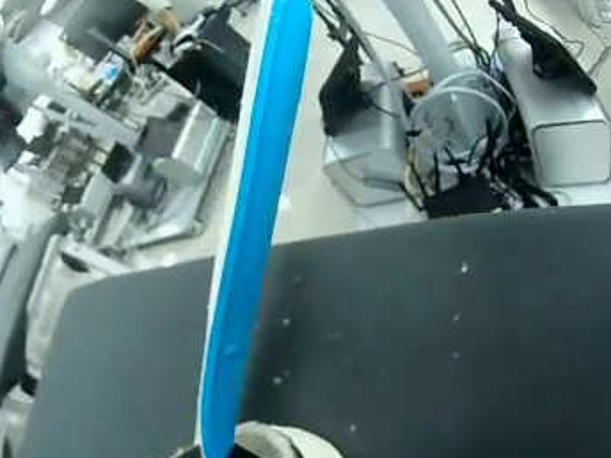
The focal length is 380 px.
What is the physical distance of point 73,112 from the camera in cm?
173.1

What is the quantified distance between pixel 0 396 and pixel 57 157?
9.795ft

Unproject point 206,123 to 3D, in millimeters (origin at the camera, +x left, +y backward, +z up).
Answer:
(523, -2032, 616)

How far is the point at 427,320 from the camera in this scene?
0.651ft

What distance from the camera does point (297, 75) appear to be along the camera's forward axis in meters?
0.075

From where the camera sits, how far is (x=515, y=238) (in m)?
0.192

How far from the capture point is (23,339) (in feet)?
3.060

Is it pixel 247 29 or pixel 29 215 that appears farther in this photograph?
pixel 29 215

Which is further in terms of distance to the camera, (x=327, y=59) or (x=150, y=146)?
(x=327, y=59)

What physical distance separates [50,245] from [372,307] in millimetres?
1241

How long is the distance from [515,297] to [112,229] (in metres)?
2.916

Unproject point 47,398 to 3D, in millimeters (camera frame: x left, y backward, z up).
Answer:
(417, -458, -264)

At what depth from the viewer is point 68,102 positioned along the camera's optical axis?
1673 mm

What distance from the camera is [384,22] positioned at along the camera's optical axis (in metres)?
1.844

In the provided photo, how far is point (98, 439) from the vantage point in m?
0.316

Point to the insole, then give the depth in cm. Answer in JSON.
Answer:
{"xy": [251, 219], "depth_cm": 7.8}

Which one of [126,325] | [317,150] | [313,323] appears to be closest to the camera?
[313,323]

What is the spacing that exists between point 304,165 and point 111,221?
1925 mm
